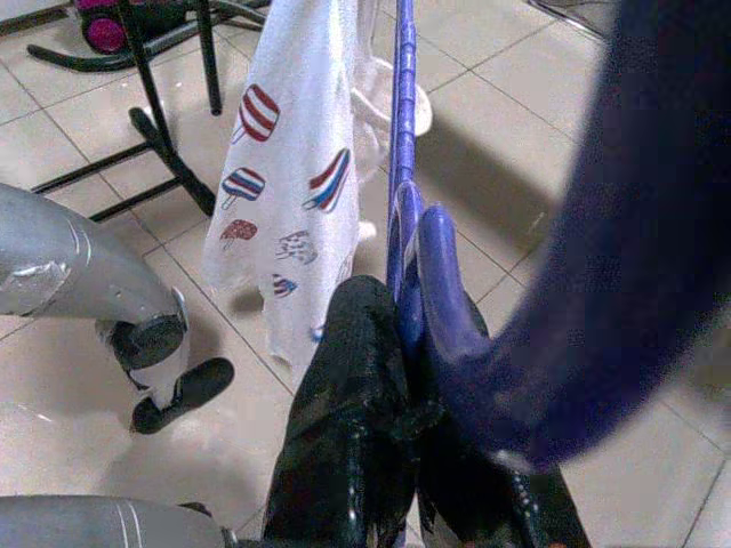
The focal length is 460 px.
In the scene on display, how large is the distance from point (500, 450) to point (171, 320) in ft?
1.734

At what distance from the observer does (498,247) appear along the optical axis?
3.403 ft

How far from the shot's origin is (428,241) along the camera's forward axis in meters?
0.081

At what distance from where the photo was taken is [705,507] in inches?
32.21

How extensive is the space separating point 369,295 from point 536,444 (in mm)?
35

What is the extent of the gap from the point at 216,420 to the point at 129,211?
0.503 m

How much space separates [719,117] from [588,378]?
0.104 feet

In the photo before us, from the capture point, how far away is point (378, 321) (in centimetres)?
7.4

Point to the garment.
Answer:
(299, 170)

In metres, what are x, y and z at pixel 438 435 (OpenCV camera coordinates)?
(0.010, 0.023, 0.064)

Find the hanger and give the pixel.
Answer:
[401, 148]

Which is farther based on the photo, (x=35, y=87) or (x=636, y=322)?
(x=35, y=87)

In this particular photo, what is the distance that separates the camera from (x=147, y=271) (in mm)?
496

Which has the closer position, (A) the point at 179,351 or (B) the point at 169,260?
(A) the point at 179,351

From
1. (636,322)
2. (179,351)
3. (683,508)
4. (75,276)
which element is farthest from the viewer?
(683,508)

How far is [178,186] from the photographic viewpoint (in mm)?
1039

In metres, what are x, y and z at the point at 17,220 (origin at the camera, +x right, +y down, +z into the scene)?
(-0.261, -0.040, 0.343)

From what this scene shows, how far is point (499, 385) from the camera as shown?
0.062 metres

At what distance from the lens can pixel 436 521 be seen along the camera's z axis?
2.55 inches
